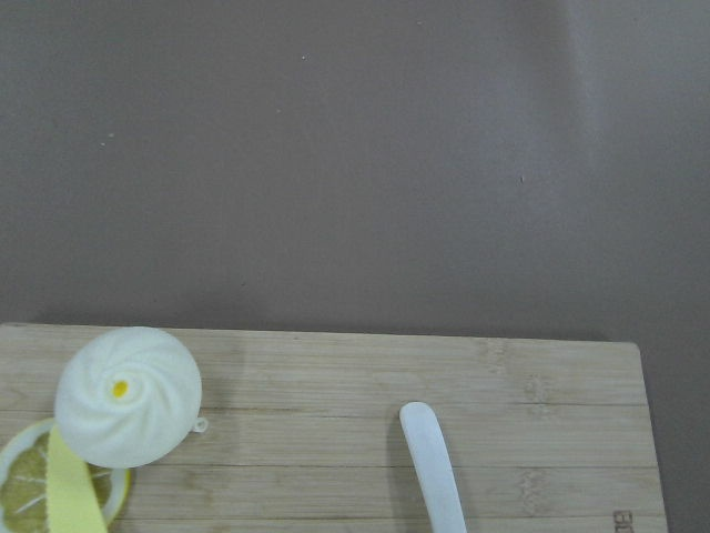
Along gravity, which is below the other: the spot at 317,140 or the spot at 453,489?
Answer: The spot at 317,140.
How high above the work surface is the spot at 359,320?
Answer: Approx. 0.0cm.
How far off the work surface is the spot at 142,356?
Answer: Approx. 4.7cm.
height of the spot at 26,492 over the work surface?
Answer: Approx. 1.8cm.
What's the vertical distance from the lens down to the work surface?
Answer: Approx. 27.4cm.
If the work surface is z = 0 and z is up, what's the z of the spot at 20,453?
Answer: Approx. 1.8cm.
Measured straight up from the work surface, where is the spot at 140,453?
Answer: Approx. 4.1cm.
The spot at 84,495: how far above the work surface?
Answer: Approx. 2.1cm.
